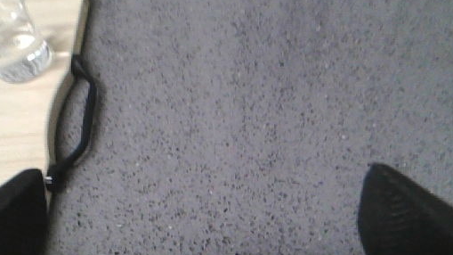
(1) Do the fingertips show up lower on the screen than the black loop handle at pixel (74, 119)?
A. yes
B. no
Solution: A
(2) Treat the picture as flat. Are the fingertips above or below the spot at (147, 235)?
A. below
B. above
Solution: B
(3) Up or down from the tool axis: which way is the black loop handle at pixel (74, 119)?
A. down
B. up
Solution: A
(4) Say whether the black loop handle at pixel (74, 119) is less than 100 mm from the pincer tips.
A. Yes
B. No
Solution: B
